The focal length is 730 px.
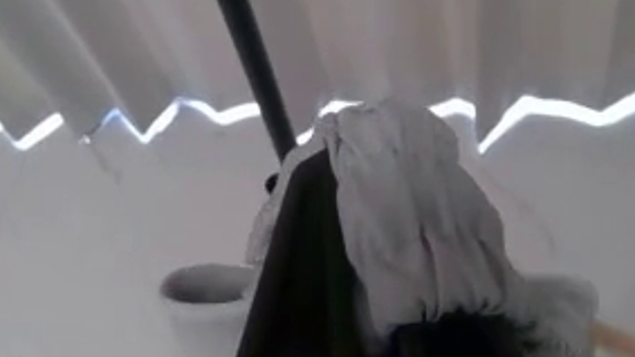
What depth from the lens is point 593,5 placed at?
1298mm

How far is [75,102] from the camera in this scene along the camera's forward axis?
1.670m

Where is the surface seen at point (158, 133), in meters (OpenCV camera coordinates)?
(-0.381, -0.108, 1.740)

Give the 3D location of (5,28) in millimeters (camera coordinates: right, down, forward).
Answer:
(-636, -308, 1466)

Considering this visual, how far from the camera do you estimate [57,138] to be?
5.870ft

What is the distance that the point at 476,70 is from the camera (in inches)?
56.30

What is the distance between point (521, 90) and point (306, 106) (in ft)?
1.480

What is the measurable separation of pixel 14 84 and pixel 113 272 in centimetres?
49.4

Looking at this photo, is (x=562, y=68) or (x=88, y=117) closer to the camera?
(x=562, y=68)

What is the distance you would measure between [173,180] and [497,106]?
72.8 centimetres

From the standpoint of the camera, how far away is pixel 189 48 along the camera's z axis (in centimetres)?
152.4

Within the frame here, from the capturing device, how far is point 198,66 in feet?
5.173

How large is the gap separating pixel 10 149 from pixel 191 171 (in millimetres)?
509

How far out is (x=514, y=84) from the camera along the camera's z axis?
148.4 centimetres

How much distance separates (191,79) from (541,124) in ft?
2.502

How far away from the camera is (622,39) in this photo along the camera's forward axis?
1.350 m

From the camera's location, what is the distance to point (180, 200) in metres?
1.624

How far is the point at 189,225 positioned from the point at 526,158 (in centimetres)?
72.7

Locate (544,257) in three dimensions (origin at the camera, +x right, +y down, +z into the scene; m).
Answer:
(0.428, 0.148, 1.388)
